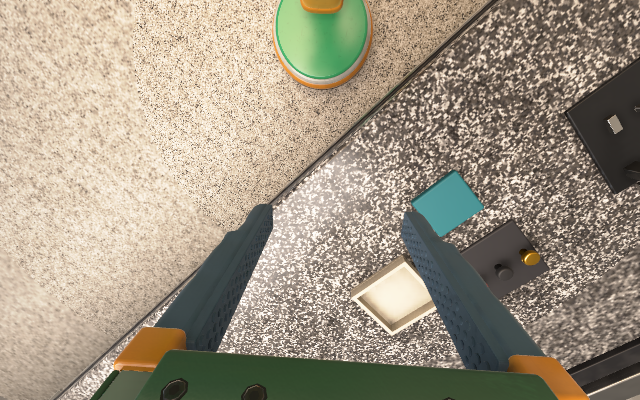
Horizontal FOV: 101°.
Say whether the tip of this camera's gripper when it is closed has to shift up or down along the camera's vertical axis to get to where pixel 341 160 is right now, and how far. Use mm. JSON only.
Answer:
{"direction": "up", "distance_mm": 80}

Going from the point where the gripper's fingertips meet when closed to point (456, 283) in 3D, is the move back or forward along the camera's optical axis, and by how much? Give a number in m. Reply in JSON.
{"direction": "back", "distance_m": 0.068}

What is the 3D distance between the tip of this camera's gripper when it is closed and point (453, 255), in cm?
7.1

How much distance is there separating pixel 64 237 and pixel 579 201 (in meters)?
2.351

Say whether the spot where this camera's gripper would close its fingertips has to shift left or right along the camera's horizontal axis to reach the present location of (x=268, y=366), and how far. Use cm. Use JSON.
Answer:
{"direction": "left", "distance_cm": 2.2}

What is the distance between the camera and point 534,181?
45.0 centimetres

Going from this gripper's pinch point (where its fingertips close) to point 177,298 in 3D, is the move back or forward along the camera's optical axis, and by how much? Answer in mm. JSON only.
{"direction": "back", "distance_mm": 81}

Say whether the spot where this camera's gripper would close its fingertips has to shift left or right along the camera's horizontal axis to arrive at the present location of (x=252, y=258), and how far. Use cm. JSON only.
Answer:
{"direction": "left", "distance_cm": 4.3}

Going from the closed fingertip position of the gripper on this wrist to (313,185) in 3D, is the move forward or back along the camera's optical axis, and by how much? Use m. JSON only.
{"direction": "forward", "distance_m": 0.304}

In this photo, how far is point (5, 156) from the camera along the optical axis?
1.465 metres

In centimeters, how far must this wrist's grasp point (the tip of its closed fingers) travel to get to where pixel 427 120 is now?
33.3

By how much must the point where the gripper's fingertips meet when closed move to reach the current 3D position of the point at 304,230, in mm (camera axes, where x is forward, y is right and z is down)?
(337, -40, 45)

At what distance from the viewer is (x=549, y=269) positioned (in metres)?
0.501

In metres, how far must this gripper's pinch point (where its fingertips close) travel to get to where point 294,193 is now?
0.318

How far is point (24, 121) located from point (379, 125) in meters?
1.922

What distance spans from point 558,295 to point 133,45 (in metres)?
1.768

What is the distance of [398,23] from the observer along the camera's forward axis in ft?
3.790

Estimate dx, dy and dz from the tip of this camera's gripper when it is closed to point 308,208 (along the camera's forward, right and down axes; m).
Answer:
(0.321, -0.032, 0.003)

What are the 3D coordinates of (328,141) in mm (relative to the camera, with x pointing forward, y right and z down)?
(1351, 43, -297)

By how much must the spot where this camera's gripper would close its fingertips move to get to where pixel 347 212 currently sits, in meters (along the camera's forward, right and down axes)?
(0.320, 0.040, 0.010)
